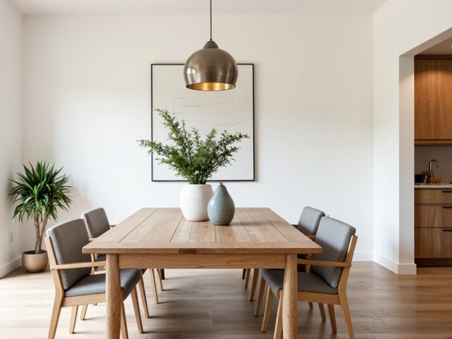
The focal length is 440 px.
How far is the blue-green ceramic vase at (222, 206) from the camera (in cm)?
294.1
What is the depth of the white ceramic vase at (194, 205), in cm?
315.8
